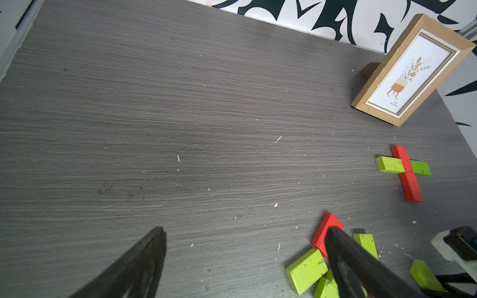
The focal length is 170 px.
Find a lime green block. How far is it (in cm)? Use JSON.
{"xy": [308, 268], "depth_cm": 24.5}
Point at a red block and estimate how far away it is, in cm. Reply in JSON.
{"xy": [411, 187], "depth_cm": 36.3}
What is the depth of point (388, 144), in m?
0.417
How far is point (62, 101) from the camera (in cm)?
25.2
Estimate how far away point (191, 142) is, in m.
0.283
